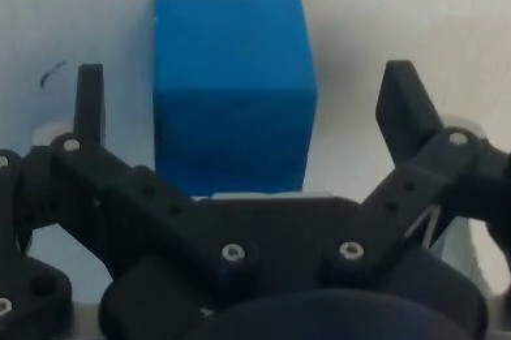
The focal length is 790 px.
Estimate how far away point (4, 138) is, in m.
0.32
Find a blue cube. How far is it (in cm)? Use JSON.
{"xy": [233, 97], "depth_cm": 23.3}
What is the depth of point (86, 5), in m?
0.27
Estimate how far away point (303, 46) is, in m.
0.24
